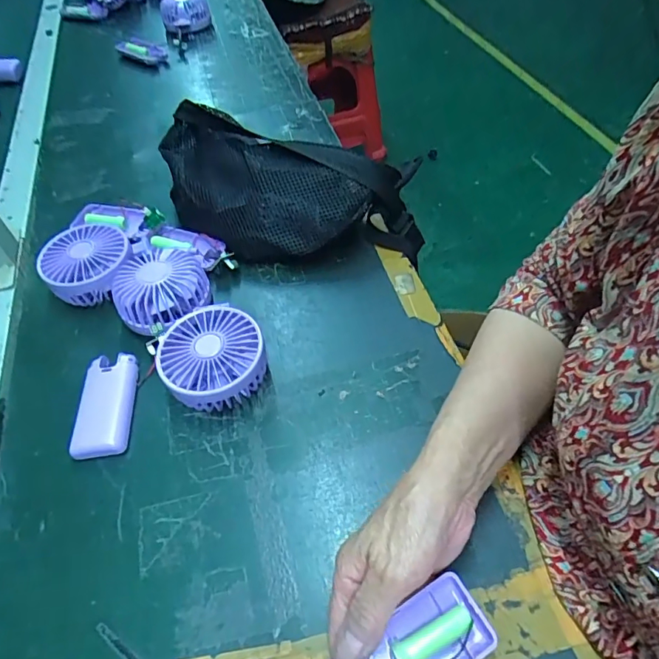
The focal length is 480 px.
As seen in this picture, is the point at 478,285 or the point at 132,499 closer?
the point at 132,499

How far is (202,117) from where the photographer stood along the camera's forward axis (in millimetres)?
537

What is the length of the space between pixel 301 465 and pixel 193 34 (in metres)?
0.875

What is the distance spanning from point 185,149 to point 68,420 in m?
0.316

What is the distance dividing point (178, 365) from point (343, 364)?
14.0 cm

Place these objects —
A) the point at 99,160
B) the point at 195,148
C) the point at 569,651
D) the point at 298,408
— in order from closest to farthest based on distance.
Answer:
1. the point at 569,651
2. the point at 298,408
3. the point at 195,148
4. the point at 99,160

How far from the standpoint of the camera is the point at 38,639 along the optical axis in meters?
0.311

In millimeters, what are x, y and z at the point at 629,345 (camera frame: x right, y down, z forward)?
(153, 8, 244)

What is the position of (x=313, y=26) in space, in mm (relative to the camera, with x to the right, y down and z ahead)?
(-51, -968, 1528)

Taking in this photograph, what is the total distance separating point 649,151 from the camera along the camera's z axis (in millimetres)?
229

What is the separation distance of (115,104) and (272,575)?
714mm

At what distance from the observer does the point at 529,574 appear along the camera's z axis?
314mm

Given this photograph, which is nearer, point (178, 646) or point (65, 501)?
point (178, 646)

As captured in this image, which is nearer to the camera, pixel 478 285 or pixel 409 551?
pixel 409 551

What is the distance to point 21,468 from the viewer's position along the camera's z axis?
15.16 inches

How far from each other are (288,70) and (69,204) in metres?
0.419

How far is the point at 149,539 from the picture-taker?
344mm

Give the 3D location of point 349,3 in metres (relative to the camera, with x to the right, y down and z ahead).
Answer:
(0.069, -1.101, 1.615)

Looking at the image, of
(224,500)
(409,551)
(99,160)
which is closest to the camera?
(409,551)

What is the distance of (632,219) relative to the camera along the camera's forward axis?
9.35 inches

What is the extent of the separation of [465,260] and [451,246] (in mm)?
94

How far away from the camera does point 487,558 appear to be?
322 millimetres

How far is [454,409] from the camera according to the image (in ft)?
1.018
